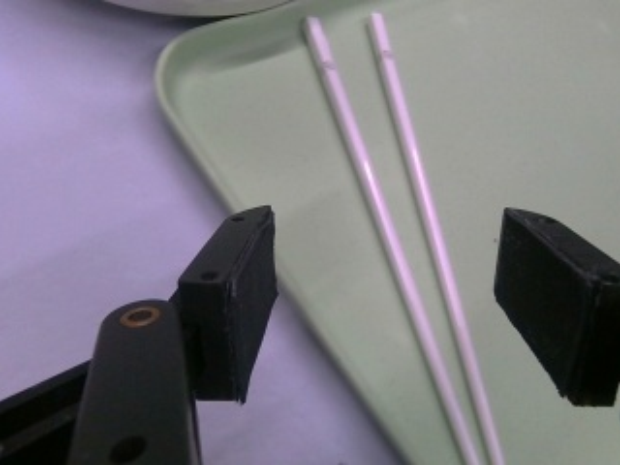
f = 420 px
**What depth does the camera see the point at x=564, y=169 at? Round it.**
approx. 22 centimeters

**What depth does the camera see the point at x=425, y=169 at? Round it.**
approx. 20 centimeters

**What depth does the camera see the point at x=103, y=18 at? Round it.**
approx. 19 centimeters

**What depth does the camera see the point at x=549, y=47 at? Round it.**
approx. 26 centimeters

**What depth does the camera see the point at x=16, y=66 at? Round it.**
approx. 17 centimeters

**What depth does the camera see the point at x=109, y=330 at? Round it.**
approx. 7 centimeters

